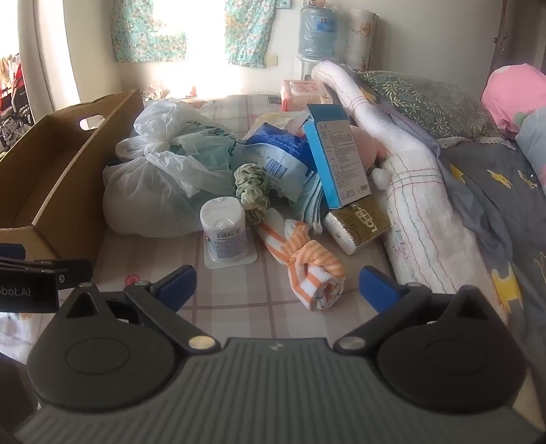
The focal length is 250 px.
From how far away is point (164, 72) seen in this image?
1674mm

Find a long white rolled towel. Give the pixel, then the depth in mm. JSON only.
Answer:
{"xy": [409, 191], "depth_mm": 306}

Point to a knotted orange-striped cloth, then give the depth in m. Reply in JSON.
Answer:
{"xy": [309, 269], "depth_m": 0.250}

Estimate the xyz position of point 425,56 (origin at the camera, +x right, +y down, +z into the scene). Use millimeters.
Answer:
(1271, -1310, 1622)

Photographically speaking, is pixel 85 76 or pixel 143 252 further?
pixel 85 76

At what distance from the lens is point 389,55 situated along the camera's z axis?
5.405 ft

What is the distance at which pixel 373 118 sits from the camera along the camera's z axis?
42.9 cm

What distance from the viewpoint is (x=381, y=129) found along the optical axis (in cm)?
40.6

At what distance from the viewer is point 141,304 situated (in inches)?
2.75

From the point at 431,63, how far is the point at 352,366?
2470 millimetres

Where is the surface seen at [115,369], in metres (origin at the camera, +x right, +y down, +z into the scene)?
(-0.036, 0.036, 0.040)

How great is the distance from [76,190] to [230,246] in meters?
0.205

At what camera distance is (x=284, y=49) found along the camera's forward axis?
1679mm

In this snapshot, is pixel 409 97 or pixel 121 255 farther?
pixel 409 97

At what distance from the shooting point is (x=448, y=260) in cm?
23.8

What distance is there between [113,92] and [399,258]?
2191 mm

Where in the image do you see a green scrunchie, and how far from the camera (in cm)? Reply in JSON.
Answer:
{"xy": [252, 194], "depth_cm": 28.8}

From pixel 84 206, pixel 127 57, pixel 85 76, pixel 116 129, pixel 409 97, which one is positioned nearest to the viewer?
pixel 84 206

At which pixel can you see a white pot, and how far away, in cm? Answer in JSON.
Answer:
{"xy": [225, 229], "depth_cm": 25.7}

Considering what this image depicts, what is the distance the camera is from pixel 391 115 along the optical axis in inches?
16.11

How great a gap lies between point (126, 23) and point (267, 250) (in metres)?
2.097

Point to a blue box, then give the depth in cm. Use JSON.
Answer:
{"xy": [336, 157], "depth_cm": 31.7}
